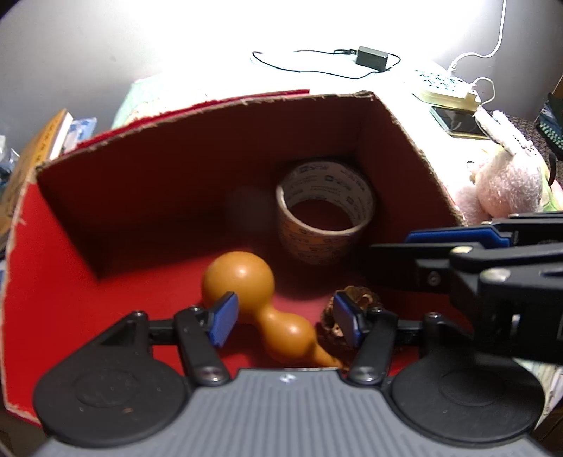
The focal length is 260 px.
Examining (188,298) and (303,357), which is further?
(188,298)

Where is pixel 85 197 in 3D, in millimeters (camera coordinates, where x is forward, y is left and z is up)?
(176, 179, 31)

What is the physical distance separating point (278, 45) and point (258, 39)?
0.048 meters

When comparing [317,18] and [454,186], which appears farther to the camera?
[317,18]

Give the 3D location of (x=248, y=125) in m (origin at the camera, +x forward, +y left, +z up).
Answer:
(0.179, 0.031, 0.079)

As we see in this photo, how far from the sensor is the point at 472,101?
38.7 centimetres

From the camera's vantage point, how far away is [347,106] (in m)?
0.183

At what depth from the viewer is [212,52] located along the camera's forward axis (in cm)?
43.6

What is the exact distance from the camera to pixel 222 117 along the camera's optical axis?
166mm

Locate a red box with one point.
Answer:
(42, 281)

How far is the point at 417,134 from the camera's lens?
35.0 cm

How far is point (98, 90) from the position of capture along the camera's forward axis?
15.64 inches

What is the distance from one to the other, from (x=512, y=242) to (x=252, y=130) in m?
0.181

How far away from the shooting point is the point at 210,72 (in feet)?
1.387

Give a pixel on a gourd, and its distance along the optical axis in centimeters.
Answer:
(253,295), 17.8 centimeters

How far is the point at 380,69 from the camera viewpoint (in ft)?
1.478

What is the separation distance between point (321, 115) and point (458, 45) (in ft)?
2.303

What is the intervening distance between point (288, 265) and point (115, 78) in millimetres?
547

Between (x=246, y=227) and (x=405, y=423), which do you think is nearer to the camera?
(x=405, y=423)
